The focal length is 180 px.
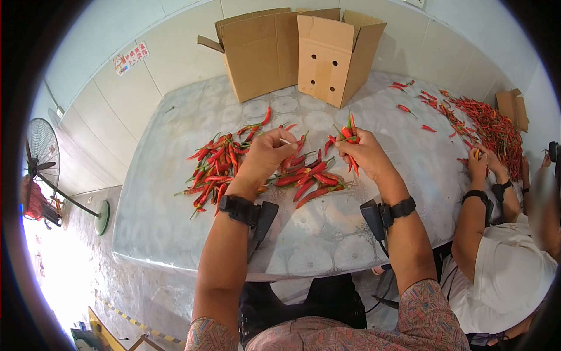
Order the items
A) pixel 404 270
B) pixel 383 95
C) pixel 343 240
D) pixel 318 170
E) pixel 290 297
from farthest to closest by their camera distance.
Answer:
pixel 290 297 > pixel 383 95 > pixel 318 170 > pixel 343 240 > pixel 404 270

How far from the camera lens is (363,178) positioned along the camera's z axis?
374 millimetres

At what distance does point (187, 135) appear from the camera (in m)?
0.449

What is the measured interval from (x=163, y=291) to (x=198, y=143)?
112.4 centimetres

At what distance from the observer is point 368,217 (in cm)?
28.2

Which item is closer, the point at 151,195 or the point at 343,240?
the point at 343,240

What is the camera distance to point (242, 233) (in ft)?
0.902

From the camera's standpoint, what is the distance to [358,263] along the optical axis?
11.89 inches

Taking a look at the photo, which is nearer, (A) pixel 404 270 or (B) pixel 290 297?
(A) pixel 404 270

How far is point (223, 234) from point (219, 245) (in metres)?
0.019

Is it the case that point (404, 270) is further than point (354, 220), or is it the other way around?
point (354, 220)

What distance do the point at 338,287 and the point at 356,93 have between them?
62.5 cm

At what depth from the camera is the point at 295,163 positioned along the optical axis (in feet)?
1.263

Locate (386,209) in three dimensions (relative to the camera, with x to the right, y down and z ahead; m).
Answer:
(0.149, 0.040, 0.271)

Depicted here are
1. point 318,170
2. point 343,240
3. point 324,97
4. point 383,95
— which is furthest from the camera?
point 383,95

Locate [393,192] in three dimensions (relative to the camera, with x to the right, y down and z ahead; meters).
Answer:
(0.164, 0.011, 0.273)

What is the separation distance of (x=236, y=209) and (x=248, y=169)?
65mm

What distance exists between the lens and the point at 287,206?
1.147ft

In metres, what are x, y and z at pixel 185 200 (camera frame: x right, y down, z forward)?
(-0.252, 0.033, 0.354)

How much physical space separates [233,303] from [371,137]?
0.371 meters

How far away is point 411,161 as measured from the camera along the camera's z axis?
0.395 m

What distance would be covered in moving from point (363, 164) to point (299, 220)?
6.15 inches

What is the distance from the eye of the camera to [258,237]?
0.295m
